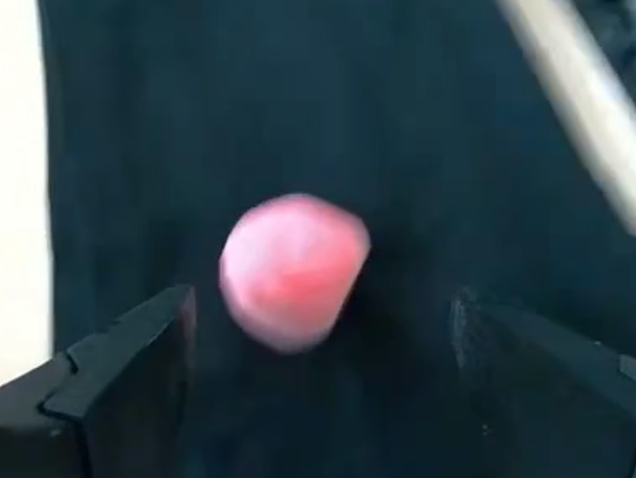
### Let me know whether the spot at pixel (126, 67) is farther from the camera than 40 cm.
no

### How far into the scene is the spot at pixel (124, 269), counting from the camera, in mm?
approximately 143 mm

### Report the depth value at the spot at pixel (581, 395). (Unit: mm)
approximately 71 mm

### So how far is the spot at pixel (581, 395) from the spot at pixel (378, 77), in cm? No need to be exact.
approximately 12 cm

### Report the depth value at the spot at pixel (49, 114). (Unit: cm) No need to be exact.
approximately 15 cm

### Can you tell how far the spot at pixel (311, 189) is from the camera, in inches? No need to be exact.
approximately 6 in

